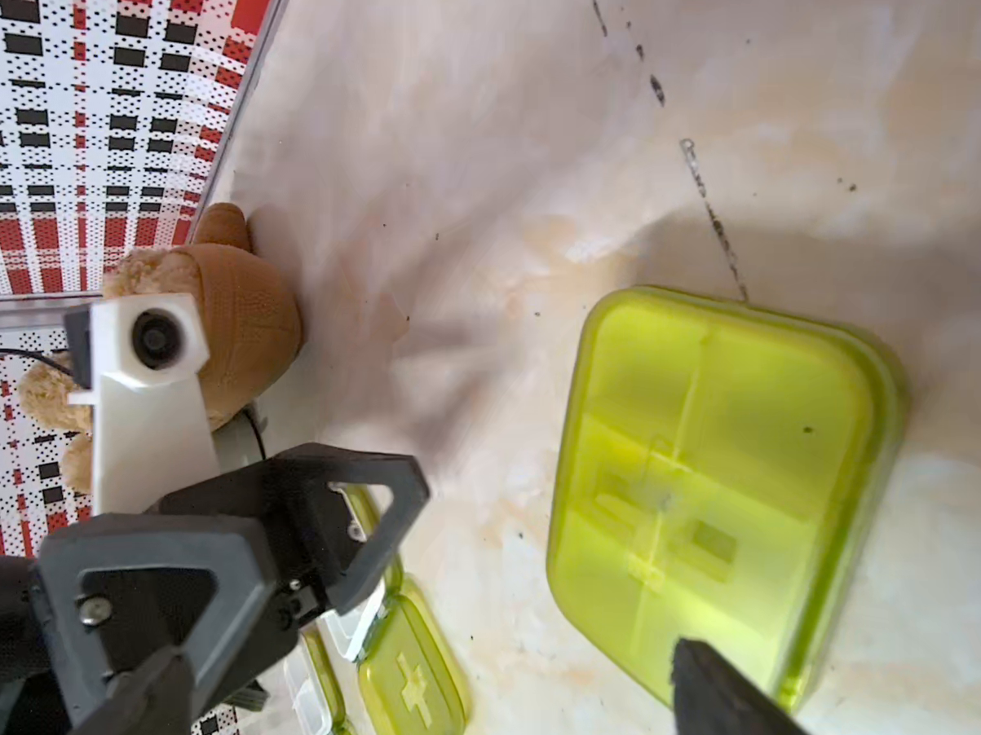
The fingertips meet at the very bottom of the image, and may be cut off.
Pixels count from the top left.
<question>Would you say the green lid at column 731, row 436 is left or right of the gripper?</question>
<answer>From what I can see, right.</answer>
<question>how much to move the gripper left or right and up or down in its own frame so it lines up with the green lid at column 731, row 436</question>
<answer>You'd move 6.6 cm to the right and 2.5 cm up.</answer>
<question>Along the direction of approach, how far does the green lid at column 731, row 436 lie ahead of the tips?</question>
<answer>Around 3.9 cm to go.</answer>
